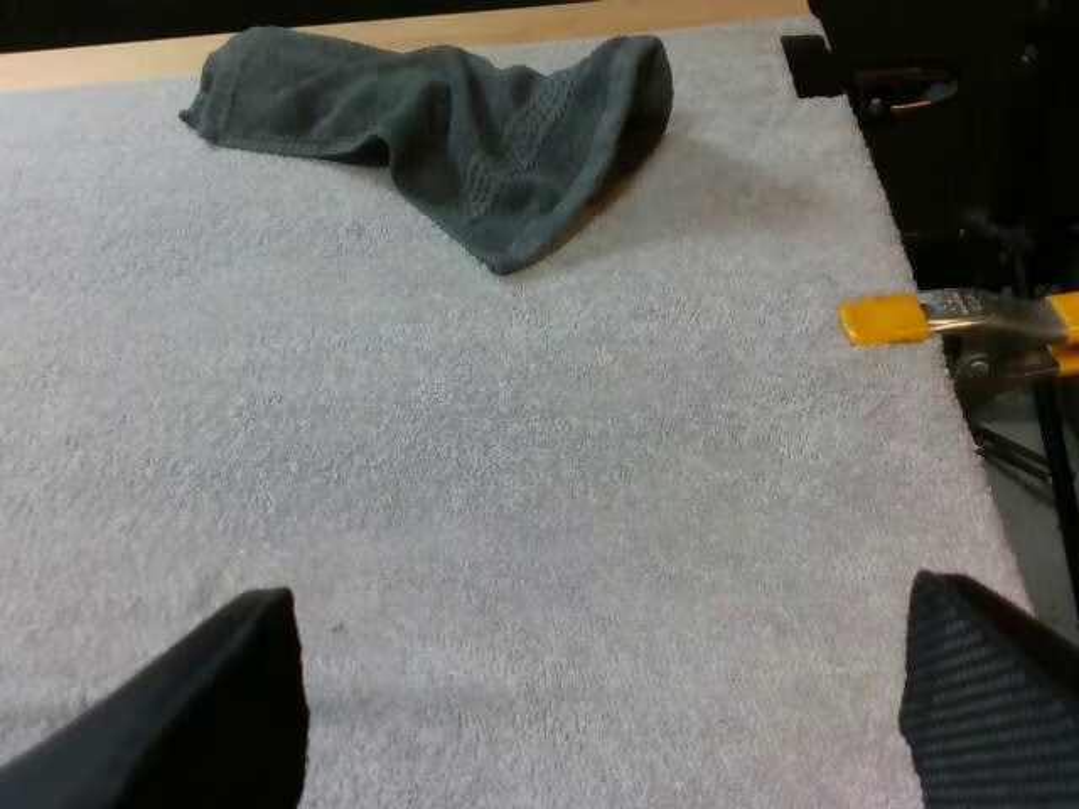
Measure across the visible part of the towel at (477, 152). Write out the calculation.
Actual span ≈ 22.2 cm
Edges: (234, 147), (645, 156)
Apparent span = √((645 − 234)² + (156 − 147)²) = 411 px
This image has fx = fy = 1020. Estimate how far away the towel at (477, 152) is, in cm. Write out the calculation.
Depth = focal length × actual span / apparent span = 1020 × 22.2 / 411 = 55.1 cm
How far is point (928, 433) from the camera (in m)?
0.39
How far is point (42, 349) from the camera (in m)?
0.45
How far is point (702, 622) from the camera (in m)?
0.34
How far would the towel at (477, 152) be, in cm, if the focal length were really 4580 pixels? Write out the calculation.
Depth = focal length × actual span / apparent span = 4580 × 22.2 / 411 = 247.4 cm
